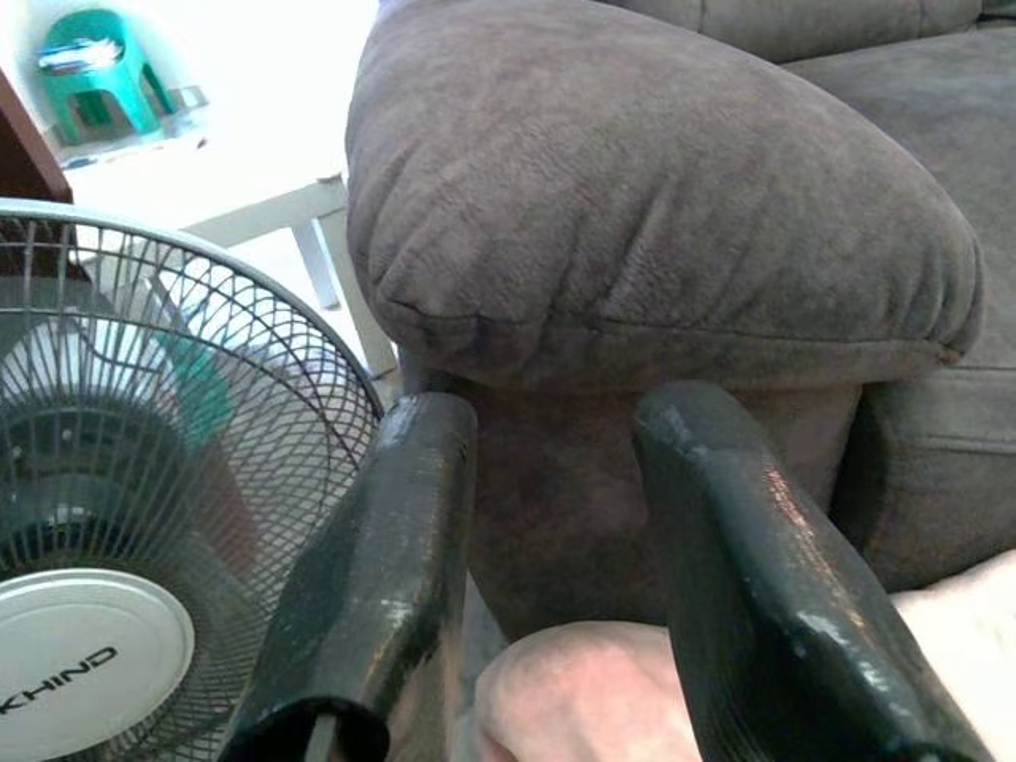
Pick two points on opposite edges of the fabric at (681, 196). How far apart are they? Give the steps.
Actual size ≈ 23.3 cm
Edge pixels: (351, 196), (945, 196)
Size in pixels = 945 − 351 = 594 px
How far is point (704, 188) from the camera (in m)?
0.21
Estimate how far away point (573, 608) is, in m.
0.40
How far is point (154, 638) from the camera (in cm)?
27.6
